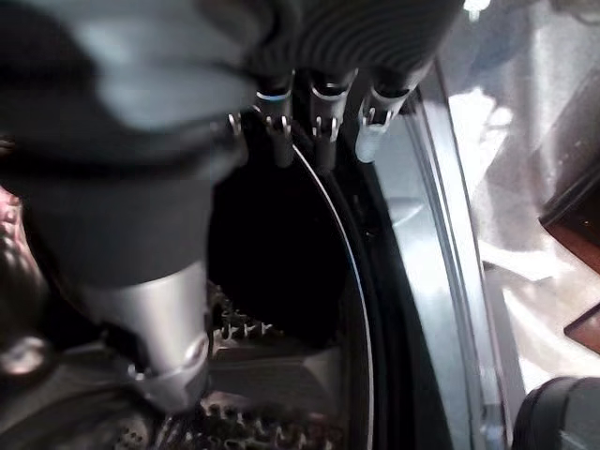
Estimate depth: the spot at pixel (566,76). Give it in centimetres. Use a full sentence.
Measured from the camera, the spot at pixel (566,76) is 57.2 centimetres away.
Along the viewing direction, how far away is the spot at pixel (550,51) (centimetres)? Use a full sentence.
In camera coordinates, the spot at pixel (550,51) has a depth of 55.4 centimetres.
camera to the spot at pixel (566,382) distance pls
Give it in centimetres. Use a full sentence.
The distance from the camera to the spot at pixel (566,382) is 18.2 centimetres.
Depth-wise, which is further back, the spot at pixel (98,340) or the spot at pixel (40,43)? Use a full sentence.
Of the spot at pixel (98,340) and the spot at pixel (40,43), the camera is farther from the spot at pixel (98,340).
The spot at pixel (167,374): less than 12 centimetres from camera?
yes
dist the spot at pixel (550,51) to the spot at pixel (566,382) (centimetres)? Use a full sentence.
The distance of the spot at pixel (550,51) from the spot at pixel (566,382) is about 66.9 centimetres.
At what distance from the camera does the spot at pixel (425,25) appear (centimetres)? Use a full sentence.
From the look of it, the spot at pixel (425,25) is 5.7 centimetres from the camera.
